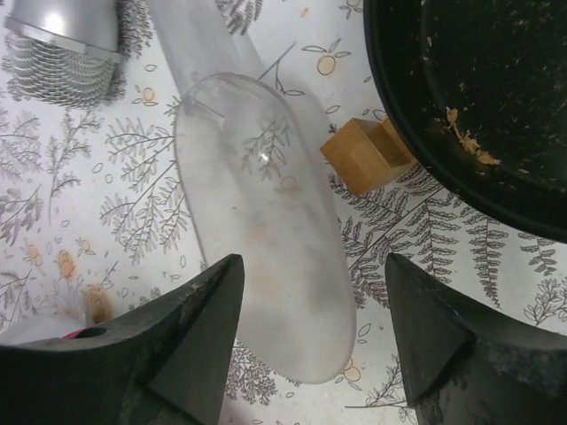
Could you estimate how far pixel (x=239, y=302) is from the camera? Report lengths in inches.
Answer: 6.0 inches.
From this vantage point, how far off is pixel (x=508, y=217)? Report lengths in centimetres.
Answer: 9.4 centimetres.
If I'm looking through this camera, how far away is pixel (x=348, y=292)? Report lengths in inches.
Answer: 7.0 inches.
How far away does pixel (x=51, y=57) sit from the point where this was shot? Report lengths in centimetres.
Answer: 19.1 centimetres.
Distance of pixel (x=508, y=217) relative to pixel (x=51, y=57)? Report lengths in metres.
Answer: 0.208 metres.
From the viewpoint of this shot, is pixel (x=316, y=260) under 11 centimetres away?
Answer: No.
